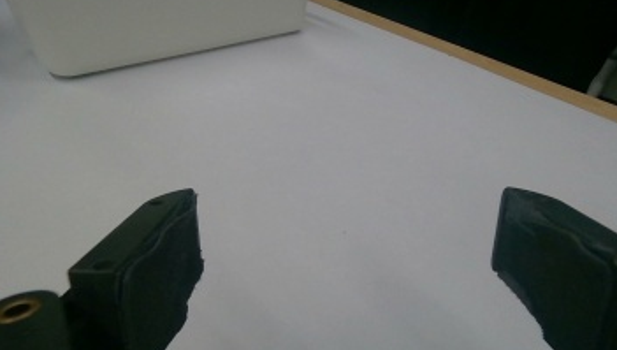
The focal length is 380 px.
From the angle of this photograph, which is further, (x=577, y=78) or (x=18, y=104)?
(x=577, y=78)

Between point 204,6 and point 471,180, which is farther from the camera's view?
point 204,6

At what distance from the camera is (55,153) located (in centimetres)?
24.2

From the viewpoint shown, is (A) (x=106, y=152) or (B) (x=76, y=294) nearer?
(B) (x=76, y=294)

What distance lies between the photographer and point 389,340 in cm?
16.4

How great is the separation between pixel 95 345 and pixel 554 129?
0.360 m

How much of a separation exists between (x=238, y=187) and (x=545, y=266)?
0.180 metres

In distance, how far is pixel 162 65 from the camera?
0.349m

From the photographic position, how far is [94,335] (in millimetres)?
65

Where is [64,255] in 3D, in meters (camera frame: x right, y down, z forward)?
(-0.118, 0.039, 0.184)

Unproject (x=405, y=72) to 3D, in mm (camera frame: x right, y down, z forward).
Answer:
(97, -102, 384)

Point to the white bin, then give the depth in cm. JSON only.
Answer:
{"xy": [153, 16], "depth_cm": 32.6}

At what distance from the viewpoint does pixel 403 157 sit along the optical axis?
271 mm

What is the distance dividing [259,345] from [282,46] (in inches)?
12.88

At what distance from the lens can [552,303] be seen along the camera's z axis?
7.5 centimetres

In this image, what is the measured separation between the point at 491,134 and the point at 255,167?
0.192m

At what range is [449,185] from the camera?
0.250 metres

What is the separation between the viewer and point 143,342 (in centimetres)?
6.8
